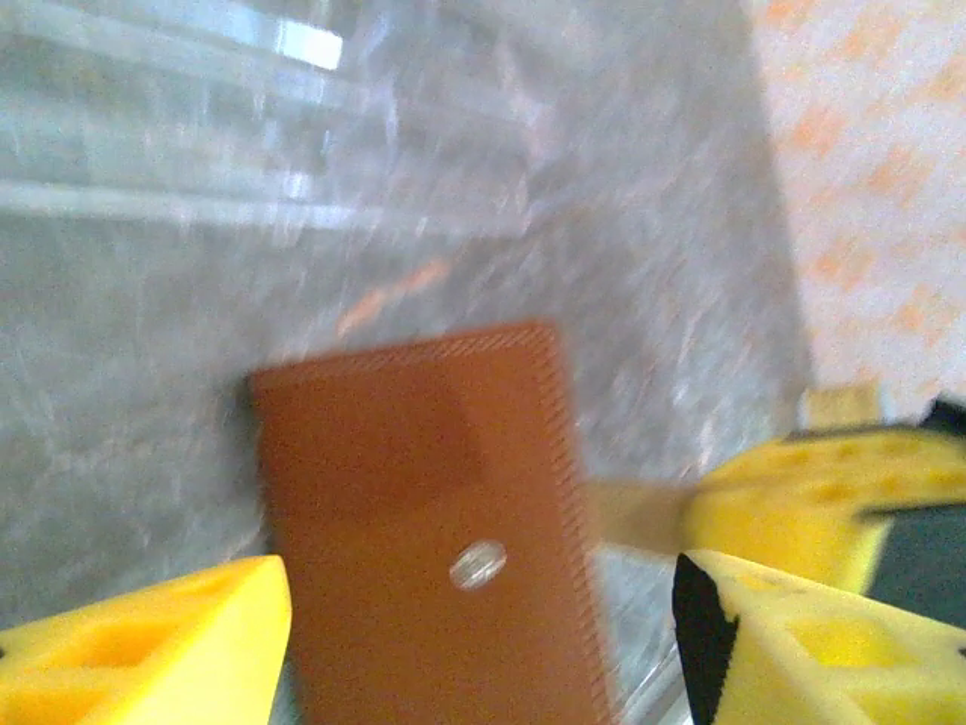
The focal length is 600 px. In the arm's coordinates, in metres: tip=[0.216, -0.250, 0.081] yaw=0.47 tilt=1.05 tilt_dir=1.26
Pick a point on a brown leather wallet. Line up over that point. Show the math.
Brown leather wallet: pixel (427, 506)
Spot straight below the gripper: (241, 554)
Error right in the image ≈ 0.025 m
Error up in the image ≈ 0.011 m
Image right, in the arm's axes = (cos(yaw), sin(yaw)) = (cos(0.47), sin(0.47)) = (0.892, 0.453)
Image up, in the arm's axes = (-sin(yaw), cos(yaw)) = (-0.453, 0.892)
Move = error right × image right + error up × image up = 0.025 × (0.892, 0.453) + 0.011 × (-0.453, 0.892) = (0.017, 0.021) m
Goal = tip + move = (0.216, -0.250) + (0.017, 0.021) = (0.233, -0.229) m
Length of the move = √(0.017² + 0.021²) = 0.027 m
Lined up to begin with (within 0.02 m)? 0.027 ≥ 0.02, so no
